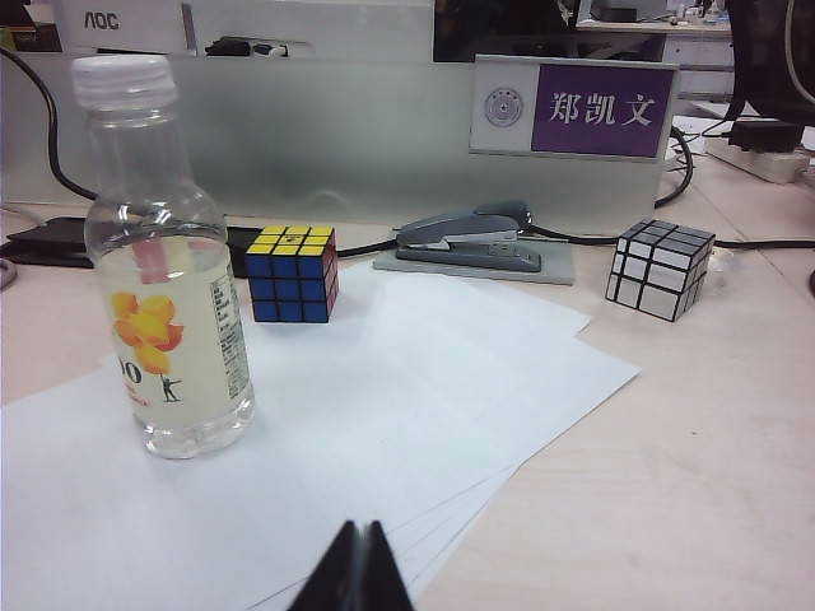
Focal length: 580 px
### Check the distance from my fingertips to the bottle. Measure in cm.
20.7

### Should you shift left or right to be lined up with the grey stapler?
right

### Right or left: which way to slide the gripper toward the coloured cube?
left

### How deep is the grey stapler relative to the fingertips, in the gripper's pointing direction? Measure in cm.
41.8

